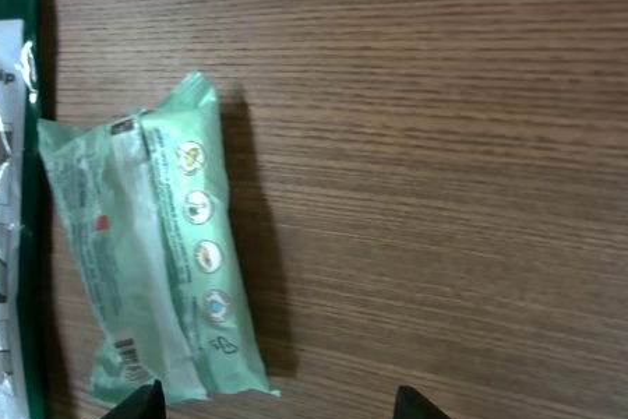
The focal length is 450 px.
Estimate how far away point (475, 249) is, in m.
0.161
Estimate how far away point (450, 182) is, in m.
0.162
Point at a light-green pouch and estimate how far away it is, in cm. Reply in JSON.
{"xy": [134, 171], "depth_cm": 17.5}
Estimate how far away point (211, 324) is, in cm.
17.3
